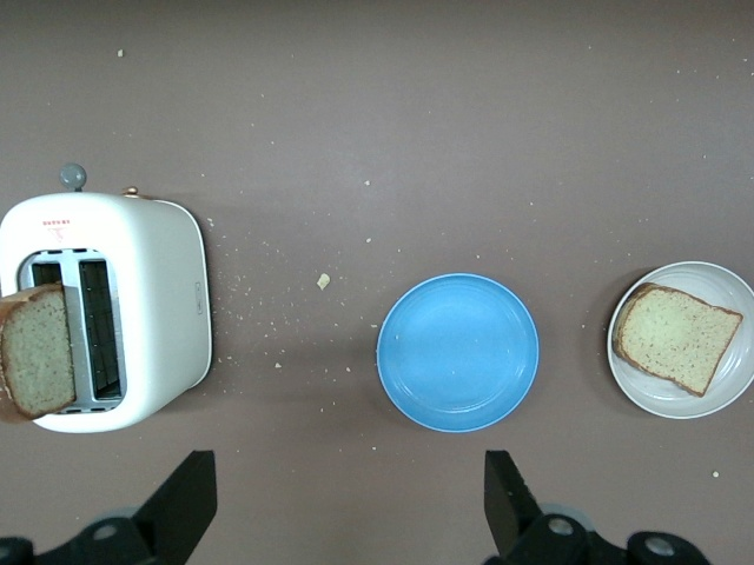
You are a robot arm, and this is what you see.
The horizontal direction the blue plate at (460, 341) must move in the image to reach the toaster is left.
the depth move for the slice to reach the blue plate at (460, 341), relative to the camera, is farther
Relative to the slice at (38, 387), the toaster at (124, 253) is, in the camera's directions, 5.3cm to the right, 11.3cm up and 3.2cm forward.
